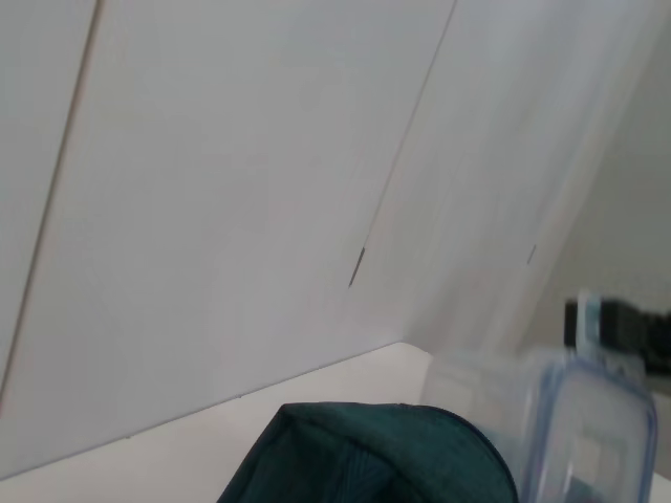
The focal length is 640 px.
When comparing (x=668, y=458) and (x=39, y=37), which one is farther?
(x=668, y=458)

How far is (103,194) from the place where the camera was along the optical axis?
1.174 ft

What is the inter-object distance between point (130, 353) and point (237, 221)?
0.387 ft

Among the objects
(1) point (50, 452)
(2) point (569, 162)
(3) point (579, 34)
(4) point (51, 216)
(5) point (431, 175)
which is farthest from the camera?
(2) point (569, 162)

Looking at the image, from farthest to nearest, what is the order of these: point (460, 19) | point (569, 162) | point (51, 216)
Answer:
1. point (569, 162)
2. point (460, 19)
3. point (51, 216)

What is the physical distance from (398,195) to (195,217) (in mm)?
297

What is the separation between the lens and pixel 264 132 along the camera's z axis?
44.8 cm

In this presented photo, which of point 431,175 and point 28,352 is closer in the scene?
point 28,352

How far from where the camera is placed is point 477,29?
0.66 m

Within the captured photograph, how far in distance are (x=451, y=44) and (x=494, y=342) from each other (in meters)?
0.86

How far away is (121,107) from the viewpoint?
0.34 meters

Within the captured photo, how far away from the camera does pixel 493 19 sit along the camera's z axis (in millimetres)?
675

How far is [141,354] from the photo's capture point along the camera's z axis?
445mm

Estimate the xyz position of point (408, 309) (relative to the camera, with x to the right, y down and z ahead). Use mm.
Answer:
(105, 73, 842)

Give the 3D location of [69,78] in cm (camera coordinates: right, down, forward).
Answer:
(-12.5, -8.5, 31.2)

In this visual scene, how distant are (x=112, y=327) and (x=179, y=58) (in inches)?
6.84

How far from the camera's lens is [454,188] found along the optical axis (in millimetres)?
791

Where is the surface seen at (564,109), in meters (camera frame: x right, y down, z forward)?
(0.381, -0.235, 1.040)

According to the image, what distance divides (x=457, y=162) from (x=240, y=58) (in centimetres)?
42.1

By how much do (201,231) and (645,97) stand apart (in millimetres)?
1346

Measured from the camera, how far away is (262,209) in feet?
1.59

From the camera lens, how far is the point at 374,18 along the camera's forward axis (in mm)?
500

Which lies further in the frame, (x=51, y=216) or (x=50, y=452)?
(x=50, y=452)
